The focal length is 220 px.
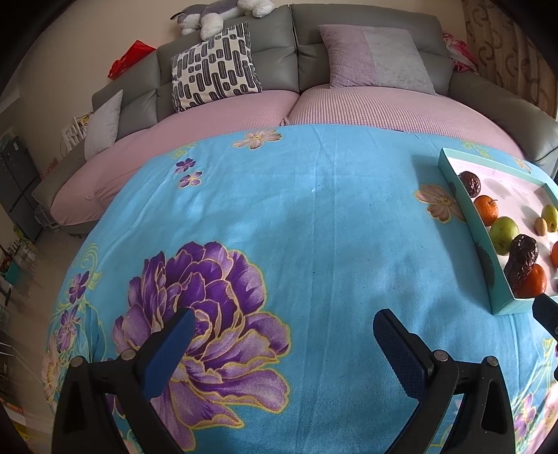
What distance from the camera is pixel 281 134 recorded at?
33.9 cm

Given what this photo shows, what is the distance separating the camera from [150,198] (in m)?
0.29

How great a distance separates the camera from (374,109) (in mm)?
389

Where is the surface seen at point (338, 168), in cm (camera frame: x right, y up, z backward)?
(7.0, 9.9, -25.4)

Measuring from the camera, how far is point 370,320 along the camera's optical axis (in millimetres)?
137

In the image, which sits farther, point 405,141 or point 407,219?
point 405,141

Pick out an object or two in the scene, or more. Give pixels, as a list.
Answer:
- tray (481, 244)

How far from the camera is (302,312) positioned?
0.15 metres

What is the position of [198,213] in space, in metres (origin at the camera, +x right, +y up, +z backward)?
(-0.100, 0.040, -0.241)

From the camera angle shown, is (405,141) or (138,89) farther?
(138,89)

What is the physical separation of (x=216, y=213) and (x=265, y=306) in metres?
0.13

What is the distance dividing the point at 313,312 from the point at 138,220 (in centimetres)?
26.5

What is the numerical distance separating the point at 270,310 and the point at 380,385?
9.7 centimetres

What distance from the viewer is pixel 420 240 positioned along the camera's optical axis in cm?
17.0

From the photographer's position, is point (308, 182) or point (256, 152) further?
point (256, 152)

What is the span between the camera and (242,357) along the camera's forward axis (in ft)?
0.45

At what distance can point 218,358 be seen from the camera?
0.451 ft

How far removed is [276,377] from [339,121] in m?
0.46
